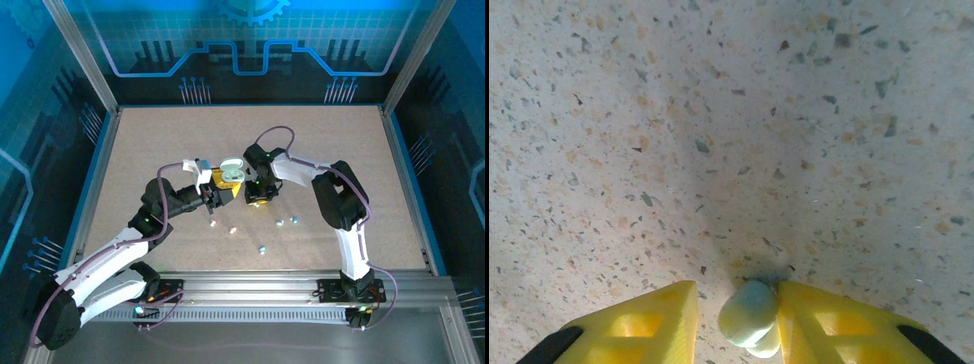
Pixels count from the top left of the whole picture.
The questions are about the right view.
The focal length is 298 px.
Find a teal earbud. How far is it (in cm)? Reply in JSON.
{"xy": [749, 312], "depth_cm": 8.3}
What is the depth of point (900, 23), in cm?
5.6
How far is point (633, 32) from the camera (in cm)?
7.1
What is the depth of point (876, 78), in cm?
6.1
